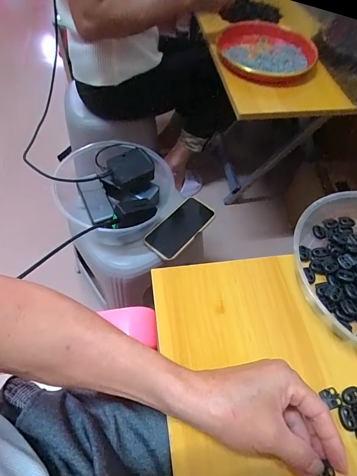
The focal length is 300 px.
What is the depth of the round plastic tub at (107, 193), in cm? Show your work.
Edges: (53, 185), (173, 185)
Actual size across the line of sight ≈ 25.6 cm
Size in pixels = 173 - 53 = 120 px
Depth = focal length * actual size / size in pixels = 300 * 25.6 / 120 = 64.0 cm
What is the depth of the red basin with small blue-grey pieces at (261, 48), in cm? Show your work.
Edges: (217, 38), (315, 64)
Actual size across the line of sight ≈ 23.5 cm
Size in pixels = sqrt((315 - 217)^2 + (64 - 38)^2) = 101 px
Depth = focal length * actual size / size in pixels = 300 * 23.5 / 101 = 69.8 cm
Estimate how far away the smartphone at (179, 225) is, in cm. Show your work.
Edges: (203, 203), (155, 253)
Actual size across the line of sight ≈ 15.1 cm
Size in pixels = sqrt((203 - 155)^2 + (253 - 203)^2) = 69 px
Depth = focal length * actual size / size in pixels = 300 * 15.1 / 69 = 65.7 cm
